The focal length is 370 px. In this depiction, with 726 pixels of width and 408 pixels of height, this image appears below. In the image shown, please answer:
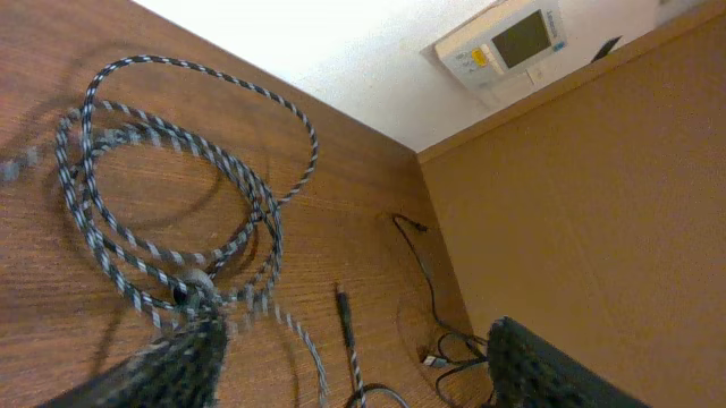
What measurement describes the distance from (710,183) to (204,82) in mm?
565

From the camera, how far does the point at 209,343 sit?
0.09m

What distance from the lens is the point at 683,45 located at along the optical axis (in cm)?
46.7

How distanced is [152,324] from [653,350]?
52.8 cm

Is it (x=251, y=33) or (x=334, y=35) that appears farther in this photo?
(x=334, y=35)

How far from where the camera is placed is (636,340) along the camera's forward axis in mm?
444

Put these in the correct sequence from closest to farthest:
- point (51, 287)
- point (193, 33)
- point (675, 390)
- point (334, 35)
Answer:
point (51, 287) < point (193, 33) < point (334, 35) < point (675, 390)

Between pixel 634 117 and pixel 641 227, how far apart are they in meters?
0.15

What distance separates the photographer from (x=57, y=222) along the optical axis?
19.4 cm

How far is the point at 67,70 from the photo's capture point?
23.1 cm

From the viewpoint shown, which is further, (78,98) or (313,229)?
(313,229)

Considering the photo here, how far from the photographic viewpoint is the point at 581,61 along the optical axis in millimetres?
519

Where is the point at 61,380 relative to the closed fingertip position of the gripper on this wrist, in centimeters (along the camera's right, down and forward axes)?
(-14.0, 4.8, 7.5)

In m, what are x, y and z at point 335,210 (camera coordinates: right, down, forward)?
(-0.032, 0.006, 0.414)

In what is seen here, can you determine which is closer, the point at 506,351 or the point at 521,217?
the point at 506,351

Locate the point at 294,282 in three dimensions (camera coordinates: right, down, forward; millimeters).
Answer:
(-59, 67, 317)

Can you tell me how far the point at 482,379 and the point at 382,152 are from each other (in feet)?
1.23

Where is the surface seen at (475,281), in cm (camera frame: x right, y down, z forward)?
(17.4, 11.9, 57.1)

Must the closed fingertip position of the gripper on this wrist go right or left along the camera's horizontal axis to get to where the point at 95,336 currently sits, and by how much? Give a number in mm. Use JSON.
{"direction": "left", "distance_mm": 137}

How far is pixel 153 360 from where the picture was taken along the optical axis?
0.07 meters

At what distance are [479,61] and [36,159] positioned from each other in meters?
0.44

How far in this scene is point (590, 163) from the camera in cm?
50.5

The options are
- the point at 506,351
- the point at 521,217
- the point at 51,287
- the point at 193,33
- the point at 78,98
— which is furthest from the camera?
the point at 521,217

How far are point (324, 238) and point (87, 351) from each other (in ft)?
0.73

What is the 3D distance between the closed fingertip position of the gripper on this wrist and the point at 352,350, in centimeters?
26.2

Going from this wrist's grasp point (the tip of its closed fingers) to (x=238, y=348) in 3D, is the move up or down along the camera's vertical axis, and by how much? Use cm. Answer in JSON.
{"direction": "down", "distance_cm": 6.4}

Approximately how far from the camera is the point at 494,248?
563 mm
